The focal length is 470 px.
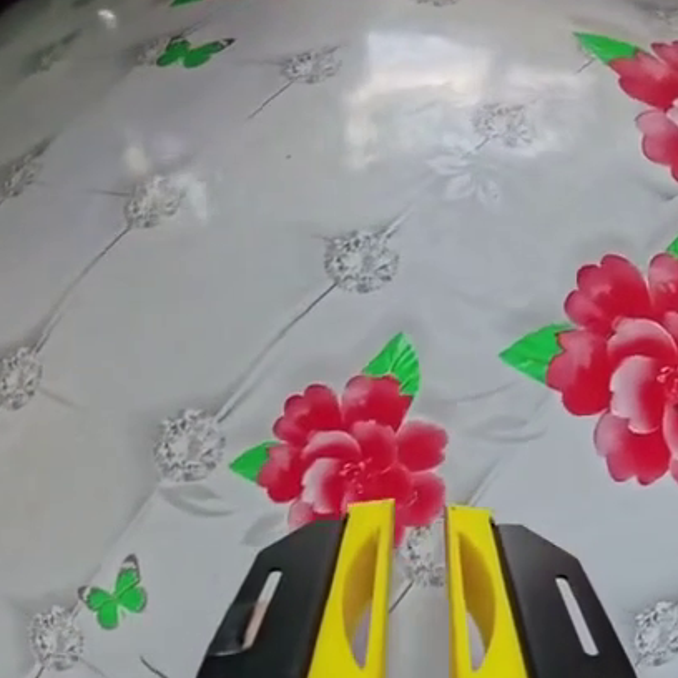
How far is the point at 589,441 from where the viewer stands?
18.1 centimetres

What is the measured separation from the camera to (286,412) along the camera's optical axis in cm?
20.1

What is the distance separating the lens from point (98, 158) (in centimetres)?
26.5

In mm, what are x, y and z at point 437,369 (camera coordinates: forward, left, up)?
(200, -42, -12)

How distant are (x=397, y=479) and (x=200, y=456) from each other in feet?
0.285

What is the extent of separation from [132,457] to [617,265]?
0.807ft

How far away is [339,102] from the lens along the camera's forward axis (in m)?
0.255

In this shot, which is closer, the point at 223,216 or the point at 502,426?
the point at 502,426

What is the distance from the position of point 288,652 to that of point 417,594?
4.58 inches

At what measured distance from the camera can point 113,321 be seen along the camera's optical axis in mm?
227

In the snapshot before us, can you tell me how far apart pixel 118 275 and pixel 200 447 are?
10.2cm

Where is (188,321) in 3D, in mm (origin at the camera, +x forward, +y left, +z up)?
(221, 70, 11)

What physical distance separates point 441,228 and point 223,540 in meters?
0.171

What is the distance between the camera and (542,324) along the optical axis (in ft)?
0.663

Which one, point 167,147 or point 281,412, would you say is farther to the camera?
point 167,147

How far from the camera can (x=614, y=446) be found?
179mm

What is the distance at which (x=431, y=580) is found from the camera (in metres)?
0.167

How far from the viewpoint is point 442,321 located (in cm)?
20.7

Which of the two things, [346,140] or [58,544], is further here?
[346,140]

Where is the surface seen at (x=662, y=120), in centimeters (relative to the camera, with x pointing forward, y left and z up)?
(24.0, -18.3, 15.2)

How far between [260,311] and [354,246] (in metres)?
0.052
